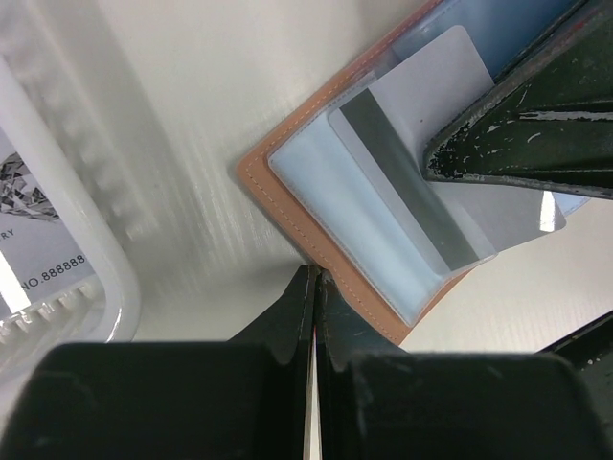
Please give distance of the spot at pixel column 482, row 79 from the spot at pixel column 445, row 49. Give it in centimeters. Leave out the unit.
1.8
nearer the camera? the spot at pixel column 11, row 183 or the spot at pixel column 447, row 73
spot at pixel column 11, row 183
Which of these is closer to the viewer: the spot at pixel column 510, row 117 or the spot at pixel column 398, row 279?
spot at pixel column 510, row 117
